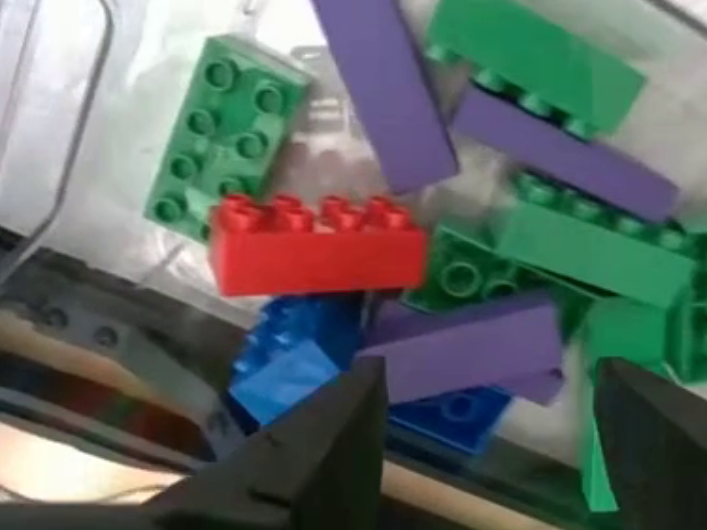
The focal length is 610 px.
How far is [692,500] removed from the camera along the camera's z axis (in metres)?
0.066

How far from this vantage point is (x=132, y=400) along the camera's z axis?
26.8cm

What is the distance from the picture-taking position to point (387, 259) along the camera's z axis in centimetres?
19.3

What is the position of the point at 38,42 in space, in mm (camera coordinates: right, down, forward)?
(-105, -74, 216)

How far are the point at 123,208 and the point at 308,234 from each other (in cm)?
9.1

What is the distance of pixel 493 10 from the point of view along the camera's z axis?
0.546 ft

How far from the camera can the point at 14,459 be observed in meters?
0.294

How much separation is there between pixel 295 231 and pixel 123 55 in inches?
3.57

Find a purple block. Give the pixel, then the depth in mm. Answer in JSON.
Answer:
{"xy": [466, 344], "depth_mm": 199}

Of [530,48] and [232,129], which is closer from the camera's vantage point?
[530,48]

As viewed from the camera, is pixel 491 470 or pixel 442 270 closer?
pixel 442 270

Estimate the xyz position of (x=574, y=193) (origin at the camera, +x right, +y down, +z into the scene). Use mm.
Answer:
(72, -23, 193)

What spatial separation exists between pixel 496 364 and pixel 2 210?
0.192 meters

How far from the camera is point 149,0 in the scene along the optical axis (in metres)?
0.208

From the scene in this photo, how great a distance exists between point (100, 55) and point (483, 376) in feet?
0.553

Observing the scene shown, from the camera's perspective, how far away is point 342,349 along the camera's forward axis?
0.195 m

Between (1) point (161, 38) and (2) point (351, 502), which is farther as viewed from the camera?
(1) point (161, 38)

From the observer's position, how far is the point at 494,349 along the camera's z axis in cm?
19.9
